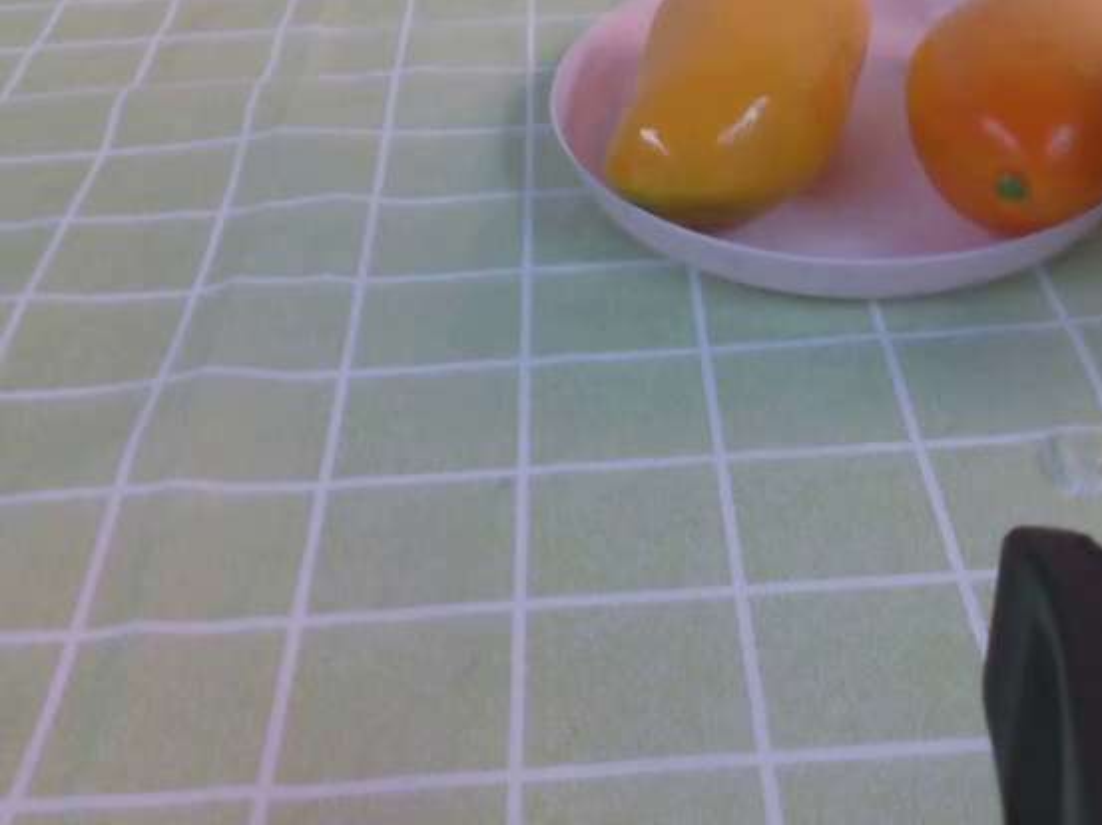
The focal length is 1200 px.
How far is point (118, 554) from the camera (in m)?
0.281
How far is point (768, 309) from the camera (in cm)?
33.5
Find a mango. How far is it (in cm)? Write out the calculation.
Position in the image: (750, 78)
Opposite edges: (645, 48), (846, 119)
Apparent size = √((846 − 645)² + (119 − 48)²) = 213 px
True size ≈ 6.2 cm
Distance from the camera = focal length × true size ÷ apparent size = 1200 × 6.2 ÷ 213 = 34.9 cm
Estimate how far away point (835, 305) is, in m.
0.335
